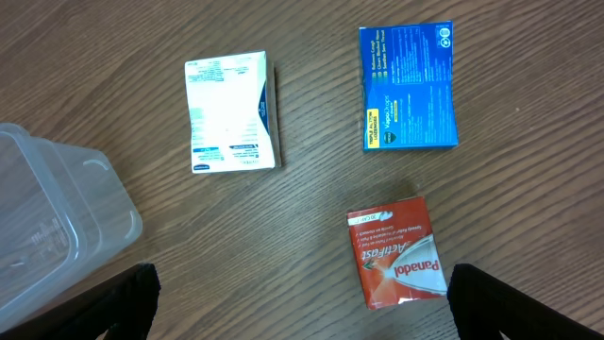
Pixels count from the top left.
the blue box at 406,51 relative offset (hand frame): 94mm right; 53mm up; 221mm forward.
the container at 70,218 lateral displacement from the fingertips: 180mm left.
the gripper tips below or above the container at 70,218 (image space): Below.
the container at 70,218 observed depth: 238mm.
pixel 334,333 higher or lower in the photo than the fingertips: Lower.
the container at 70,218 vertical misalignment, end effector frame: 63mm down.
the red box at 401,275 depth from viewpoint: 268mm.
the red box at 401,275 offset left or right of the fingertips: 89mm right.
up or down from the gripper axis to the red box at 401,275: Down.
